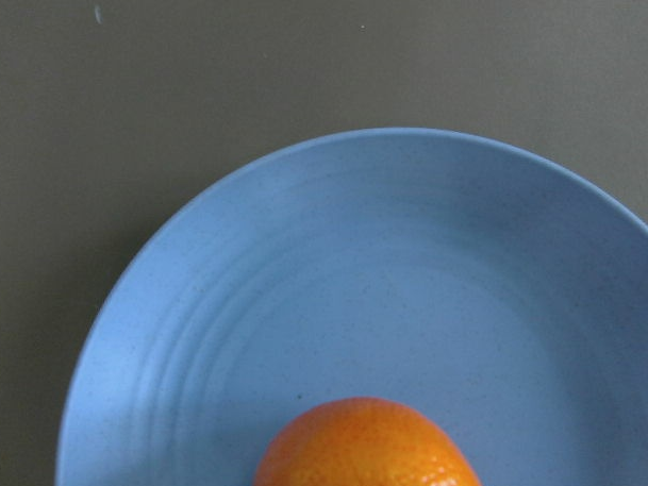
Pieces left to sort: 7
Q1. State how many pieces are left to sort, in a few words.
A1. 7 pieces left

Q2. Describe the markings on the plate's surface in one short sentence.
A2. The plate has curved concentric ridges and tiny dark specks.

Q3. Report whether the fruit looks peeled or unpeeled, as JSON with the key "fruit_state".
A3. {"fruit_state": "unpeeled"}

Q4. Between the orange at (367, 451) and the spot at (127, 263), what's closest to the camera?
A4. orange at (367, 451)

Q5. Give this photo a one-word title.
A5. Citrus

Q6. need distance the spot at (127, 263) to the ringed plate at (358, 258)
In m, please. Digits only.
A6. 0.10

